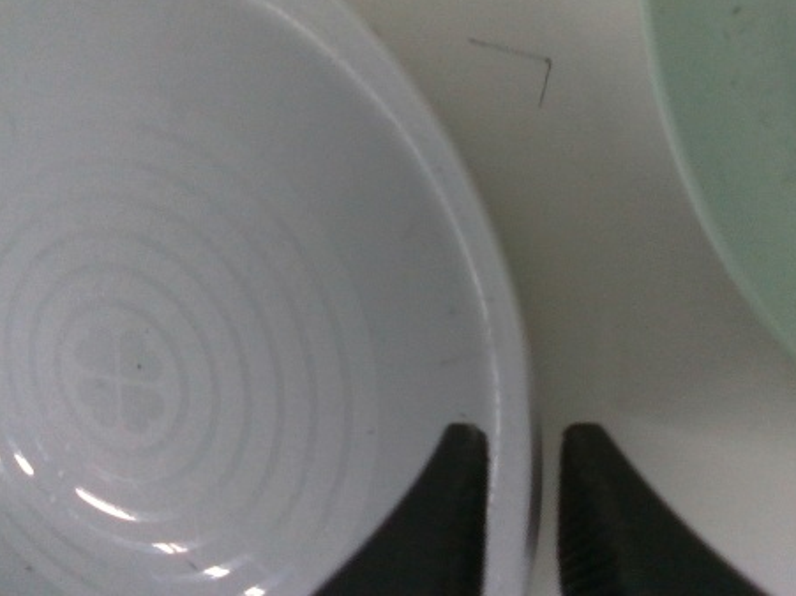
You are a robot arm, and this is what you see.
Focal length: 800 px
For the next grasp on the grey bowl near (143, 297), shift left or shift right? left
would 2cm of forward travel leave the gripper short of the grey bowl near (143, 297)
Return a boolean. True
